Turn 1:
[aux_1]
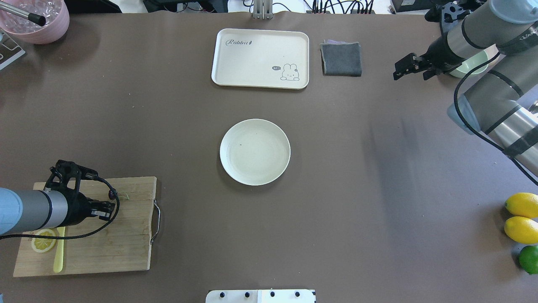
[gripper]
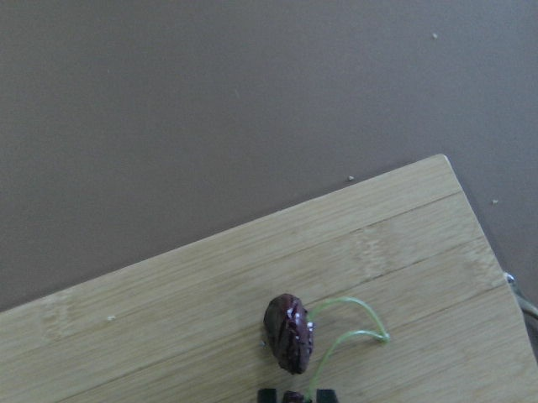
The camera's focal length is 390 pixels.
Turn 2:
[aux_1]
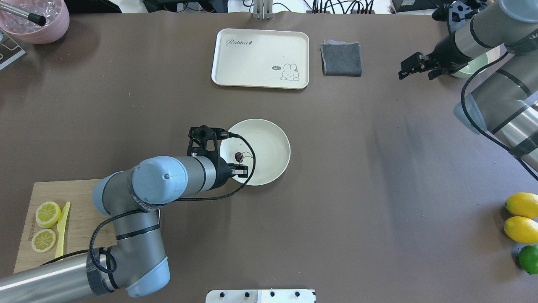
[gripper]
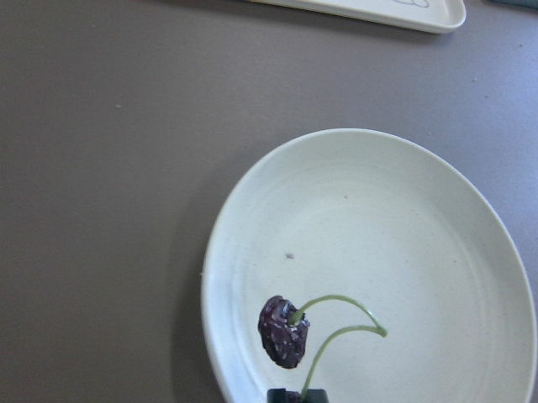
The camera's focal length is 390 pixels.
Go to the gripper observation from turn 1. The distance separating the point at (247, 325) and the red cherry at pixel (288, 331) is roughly 2.8 centimetres.
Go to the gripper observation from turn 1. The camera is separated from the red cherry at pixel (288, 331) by 14.3 centimetres.
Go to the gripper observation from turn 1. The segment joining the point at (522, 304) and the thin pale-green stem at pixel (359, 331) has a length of 8.2 centimetres.
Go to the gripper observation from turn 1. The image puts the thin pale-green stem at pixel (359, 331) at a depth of 16.3 centimetres.
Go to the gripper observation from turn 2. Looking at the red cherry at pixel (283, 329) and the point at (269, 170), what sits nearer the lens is the red cherry at pixel (283, 329).
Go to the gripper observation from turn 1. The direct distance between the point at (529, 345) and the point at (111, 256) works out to 19.3 centimetres.
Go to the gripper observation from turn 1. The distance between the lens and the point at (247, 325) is 16.6 centimetres.
